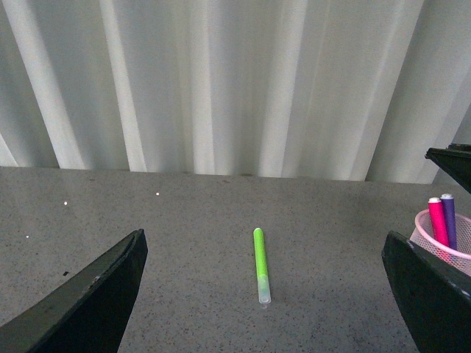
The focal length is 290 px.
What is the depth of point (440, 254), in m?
0.364
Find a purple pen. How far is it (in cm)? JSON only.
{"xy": [447, 198], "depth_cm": 36.0}
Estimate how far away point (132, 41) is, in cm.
50.3
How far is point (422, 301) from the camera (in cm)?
8.1
